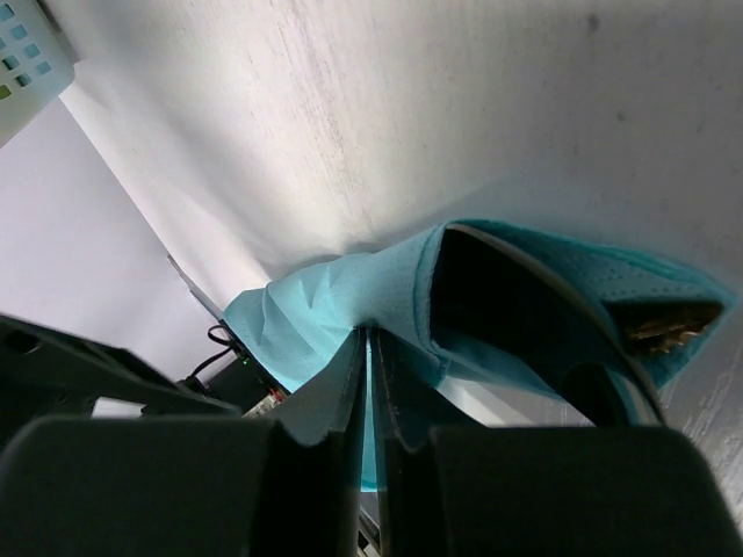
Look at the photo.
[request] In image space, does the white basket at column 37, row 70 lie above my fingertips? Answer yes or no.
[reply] yes
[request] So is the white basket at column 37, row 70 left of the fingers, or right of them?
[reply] left
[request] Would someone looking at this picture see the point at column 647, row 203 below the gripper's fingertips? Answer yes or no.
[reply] no
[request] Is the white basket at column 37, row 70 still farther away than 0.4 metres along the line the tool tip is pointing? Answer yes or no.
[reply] no
